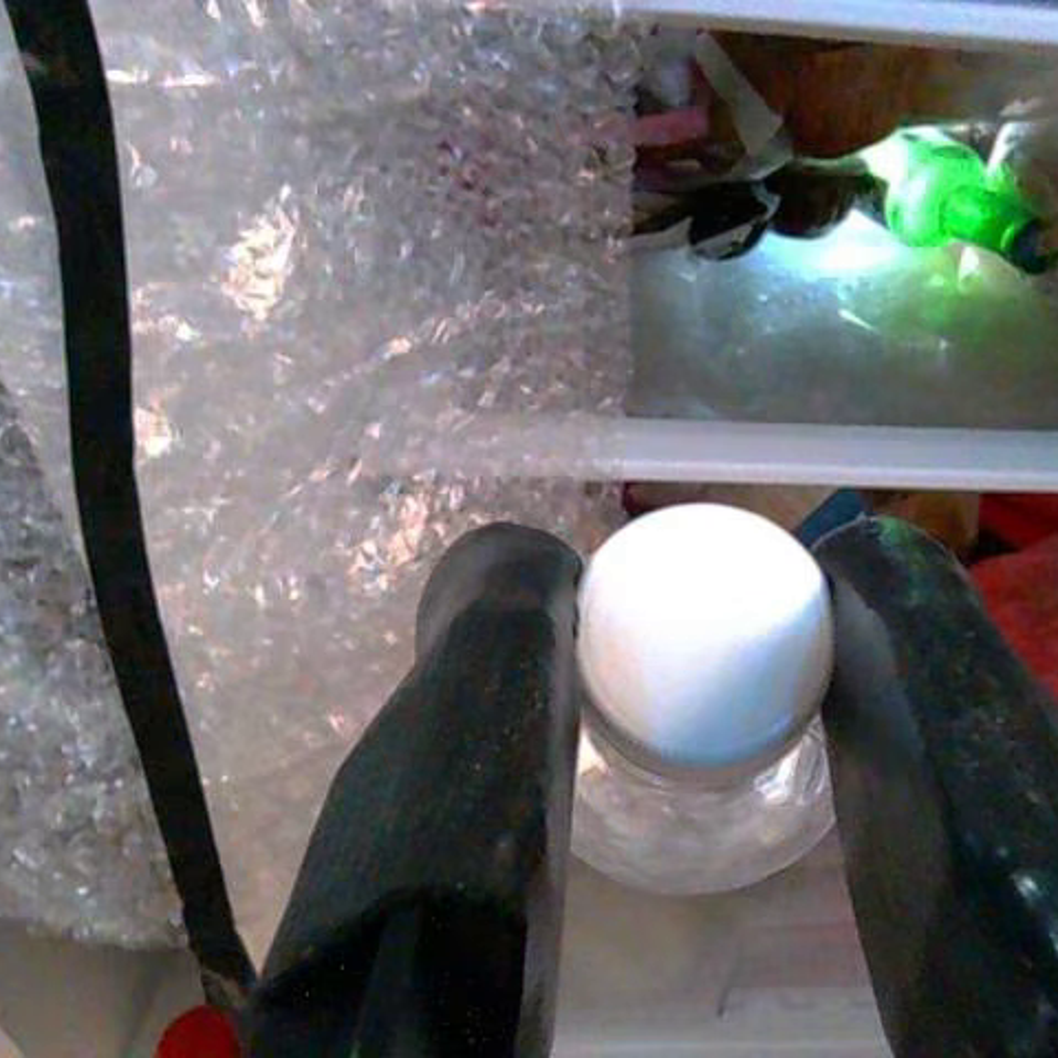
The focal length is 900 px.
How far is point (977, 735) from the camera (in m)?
0.06
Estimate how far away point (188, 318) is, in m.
0.17
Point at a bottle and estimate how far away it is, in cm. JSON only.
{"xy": [931, 186], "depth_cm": 56.5}
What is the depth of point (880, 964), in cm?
7.2
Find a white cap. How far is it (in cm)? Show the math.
Pixel: (706, 607)
Opposite edges: (705, 505), (705, 765)
Size in the image = 765 - 505 = 260 px
True size ≈ 2.6 cm
Depth = focal length * true size / size in the image = 900 * 2.6 / 260 = 9.0 cm
